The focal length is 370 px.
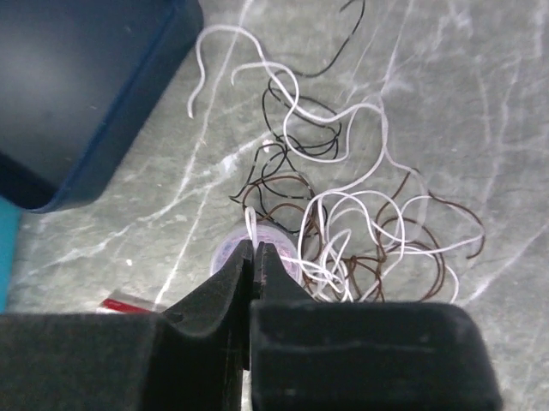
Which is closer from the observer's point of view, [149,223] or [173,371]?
[173,371]

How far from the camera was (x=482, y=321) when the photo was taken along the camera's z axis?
0.30 meters

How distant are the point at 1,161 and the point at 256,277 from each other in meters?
0.27

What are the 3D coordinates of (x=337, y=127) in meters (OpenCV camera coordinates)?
(0.048, -0.060, 0.283)

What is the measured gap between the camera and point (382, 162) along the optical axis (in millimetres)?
286

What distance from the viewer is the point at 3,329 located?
3.3 cm

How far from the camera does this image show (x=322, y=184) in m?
0.29

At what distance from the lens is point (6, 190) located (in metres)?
0.24

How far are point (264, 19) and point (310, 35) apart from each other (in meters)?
0.04

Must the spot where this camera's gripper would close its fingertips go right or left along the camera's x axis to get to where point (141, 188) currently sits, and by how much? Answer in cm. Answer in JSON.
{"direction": "left", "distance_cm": 9.5}

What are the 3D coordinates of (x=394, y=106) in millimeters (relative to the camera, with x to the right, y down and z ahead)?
(91, -75, 282)

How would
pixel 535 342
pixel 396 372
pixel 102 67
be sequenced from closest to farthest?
pixel 396 372
pixel 102 67
pixel 535 342

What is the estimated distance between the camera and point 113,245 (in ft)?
0.95

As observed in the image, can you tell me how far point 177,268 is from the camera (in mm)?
291

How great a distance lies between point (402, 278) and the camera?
294 mm

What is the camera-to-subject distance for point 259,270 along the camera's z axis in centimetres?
11.1

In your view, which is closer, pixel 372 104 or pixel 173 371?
pixel 173 371

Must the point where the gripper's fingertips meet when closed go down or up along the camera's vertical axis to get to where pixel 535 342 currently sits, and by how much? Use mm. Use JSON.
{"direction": "down", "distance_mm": 93}

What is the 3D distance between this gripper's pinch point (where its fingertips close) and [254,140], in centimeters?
15.0

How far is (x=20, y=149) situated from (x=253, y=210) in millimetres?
184

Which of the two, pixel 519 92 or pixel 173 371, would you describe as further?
pixel 519 92

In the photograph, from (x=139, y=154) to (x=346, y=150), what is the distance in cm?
15.8

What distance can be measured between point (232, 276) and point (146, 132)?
21.1 centimetres

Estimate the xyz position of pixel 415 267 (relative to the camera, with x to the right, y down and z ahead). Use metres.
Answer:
(0.111, 0.049, 0.293)

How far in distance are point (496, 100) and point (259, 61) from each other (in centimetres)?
18.3

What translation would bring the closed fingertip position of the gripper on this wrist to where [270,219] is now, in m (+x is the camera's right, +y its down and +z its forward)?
(0.003, -0.007, 0.136)

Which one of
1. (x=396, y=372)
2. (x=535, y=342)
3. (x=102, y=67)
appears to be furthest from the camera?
(x=535, y=342)
